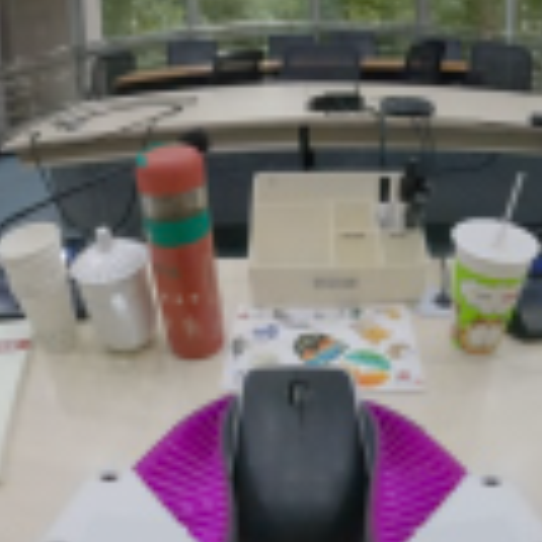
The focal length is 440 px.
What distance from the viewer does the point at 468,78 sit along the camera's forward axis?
2.67 metres

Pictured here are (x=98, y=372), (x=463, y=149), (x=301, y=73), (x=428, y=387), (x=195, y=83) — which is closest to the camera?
(x=428, y=387)

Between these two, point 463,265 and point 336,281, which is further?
point 336,281

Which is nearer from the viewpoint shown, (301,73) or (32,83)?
(301,73)

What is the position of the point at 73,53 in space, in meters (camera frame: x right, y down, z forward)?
(-2.356, -2.472, 4.343)

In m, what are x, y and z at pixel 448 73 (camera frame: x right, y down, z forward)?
(1.380, -1.537, 3.030)

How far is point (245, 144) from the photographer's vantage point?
1.55 metres

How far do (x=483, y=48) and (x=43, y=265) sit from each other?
3.10 m

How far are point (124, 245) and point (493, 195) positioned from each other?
217.4cm

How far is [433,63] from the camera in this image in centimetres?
246.4

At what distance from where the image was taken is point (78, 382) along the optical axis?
0.45 m

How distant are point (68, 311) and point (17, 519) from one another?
257mm

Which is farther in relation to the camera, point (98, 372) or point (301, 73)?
point (301, 73)

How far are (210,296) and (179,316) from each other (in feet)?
0.12

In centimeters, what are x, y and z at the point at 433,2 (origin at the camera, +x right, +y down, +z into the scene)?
(192.1, -321.0, 436.1)

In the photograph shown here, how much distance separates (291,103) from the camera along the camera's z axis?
168.8cm

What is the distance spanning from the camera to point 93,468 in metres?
0.35

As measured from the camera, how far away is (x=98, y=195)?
5.869 ft

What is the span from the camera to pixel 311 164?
1.65m

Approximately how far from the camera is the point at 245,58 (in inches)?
97.67

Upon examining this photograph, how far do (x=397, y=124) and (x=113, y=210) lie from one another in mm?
1214

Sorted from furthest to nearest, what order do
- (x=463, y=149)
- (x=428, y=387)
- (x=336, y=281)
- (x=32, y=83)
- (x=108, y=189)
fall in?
(x=32, y=83) → (x=108, y=189) → (x=463, y=149) → (x=336, y=281) → (x=428, y=387)

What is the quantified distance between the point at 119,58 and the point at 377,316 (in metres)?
4.59
